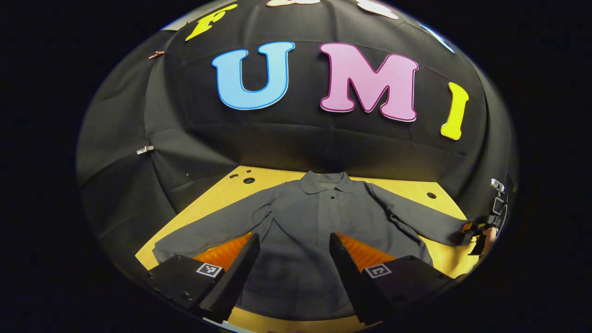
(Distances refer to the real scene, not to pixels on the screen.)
### Pixel [334, 146] is how far from pixel [243, 65]?
The actual distance between pixel [243, 65] and pixel [334, 146] is close to 50.2 cm.

### What distance is pixel [416, 137] from the camera at?
From the viewpoint of this photo, pixel [416, 137] is 43.8 cm away.

### Give the depth of pixel [334, 146] relative to the camera.
Pixel [334, 146] sits 54.8 cm from the camera.

### Would you say pixel [243, 118] sits under 40 cm away from the camera?
no

### Which sits further from the lens, pixel [364, 95] or pixel [182, 126]?
Checking pixel [182, 126] against pixel [364, 95], the farther from the camera turns out to be pixel [182, 126].

### Looking at this photo, what's the depth of pixel [243, 65]?
The z-distance from the camera to pixel [243, 65] is 38.8 cm.

### How far off is pixel [403, 155] from whoever took this picture?
Pixel [403, 155] lies at roughly 49.8 cm from the camera.

